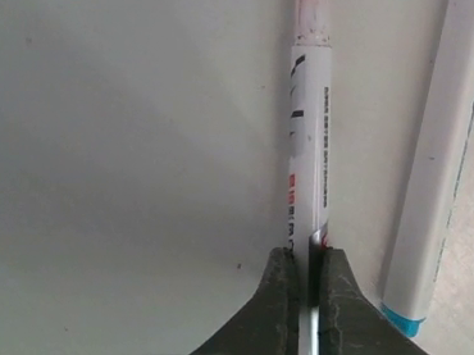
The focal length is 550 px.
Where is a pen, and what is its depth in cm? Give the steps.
Location: (473, 0)
Opposite edges: (422, 114), (470, 125)
Span in the image = sqrt((470 - 422)**2 + (125 - 114)**2) = 49 px
Physical span ~ 1.2 cm
Depth = focal length * physical span / span in the image = 550 * 1.2 / 49 = 13.5 cm
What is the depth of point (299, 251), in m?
0.143
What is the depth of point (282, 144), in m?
0.146
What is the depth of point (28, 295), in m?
0.150
